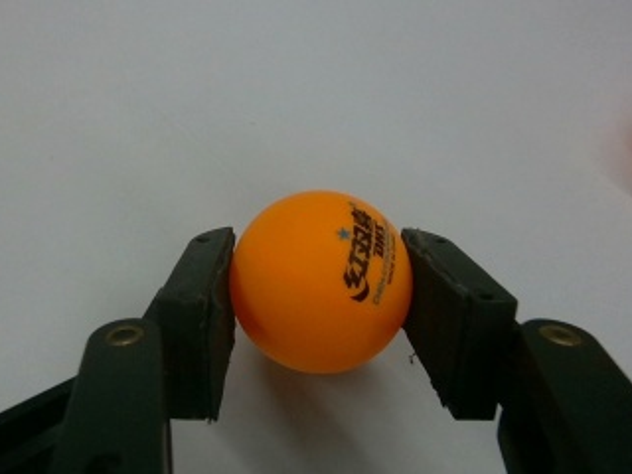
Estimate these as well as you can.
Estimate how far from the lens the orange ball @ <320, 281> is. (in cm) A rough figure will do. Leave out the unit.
7
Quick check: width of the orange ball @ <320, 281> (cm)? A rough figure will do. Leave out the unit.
3
